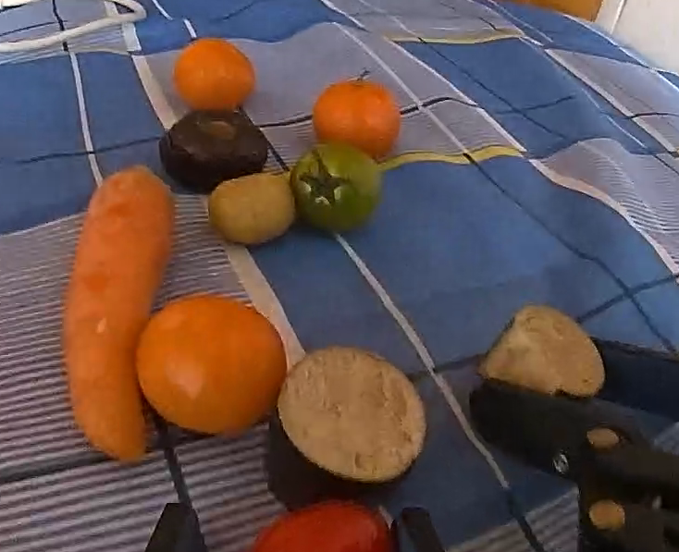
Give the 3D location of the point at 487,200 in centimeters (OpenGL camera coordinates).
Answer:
(6.3, 3.4, -23.8)

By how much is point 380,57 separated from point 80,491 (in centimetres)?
30.2

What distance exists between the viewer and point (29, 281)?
0.163m

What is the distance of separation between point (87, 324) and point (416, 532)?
0.092m

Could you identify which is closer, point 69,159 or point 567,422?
point 567,422

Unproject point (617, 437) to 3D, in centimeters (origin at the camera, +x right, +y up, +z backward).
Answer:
(6.1, -3.3, -11.0)

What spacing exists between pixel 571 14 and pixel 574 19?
10.8 centimetres

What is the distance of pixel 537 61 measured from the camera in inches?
15.28

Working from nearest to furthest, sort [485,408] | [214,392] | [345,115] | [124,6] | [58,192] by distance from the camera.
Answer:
[214,392]
[485,408]
[58,192]
[345,115]
[124,6]

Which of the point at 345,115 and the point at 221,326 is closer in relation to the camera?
the point at 221,326

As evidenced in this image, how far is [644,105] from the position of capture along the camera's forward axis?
40.7cm

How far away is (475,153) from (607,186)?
0.068 meters

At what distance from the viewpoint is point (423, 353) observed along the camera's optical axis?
165mm

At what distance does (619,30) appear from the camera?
0.667 meters

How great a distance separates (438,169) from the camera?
0.250m

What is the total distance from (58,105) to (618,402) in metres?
0.264

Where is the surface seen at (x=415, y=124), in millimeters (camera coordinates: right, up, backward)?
(39, 77, -280)

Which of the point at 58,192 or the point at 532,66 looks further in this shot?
the point at 532,66

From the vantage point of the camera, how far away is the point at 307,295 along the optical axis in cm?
17.6

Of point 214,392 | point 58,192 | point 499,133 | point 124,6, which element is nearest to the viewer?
point 214,392

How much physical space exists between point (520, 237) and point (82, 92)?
21.6 centimetres

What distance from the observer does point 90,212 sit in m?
0.159

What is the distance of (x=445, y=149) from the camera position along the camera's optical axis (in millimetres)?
267
